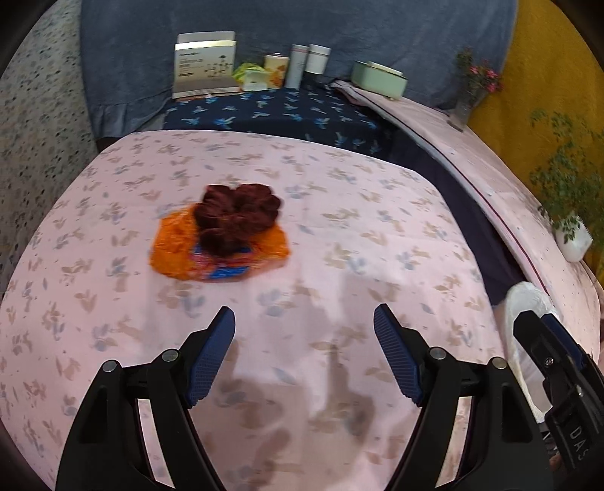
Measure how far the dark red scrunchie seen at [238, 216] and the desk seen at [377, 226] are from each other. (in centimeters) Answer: 17.6 centimeters
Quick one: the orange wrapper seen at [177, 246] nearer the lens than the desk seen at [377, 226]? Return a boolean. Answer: True
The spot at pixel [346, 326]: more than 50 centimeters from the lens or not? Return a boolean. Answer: False
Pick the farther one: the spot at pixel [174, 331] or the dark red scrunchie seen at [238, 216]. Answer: The dark red scrunchie seen at [238, 216]
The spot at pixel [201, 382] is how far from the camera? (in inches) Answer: 2.7 inches
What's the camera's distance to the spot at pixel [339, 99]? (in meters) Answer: 0.793 meters
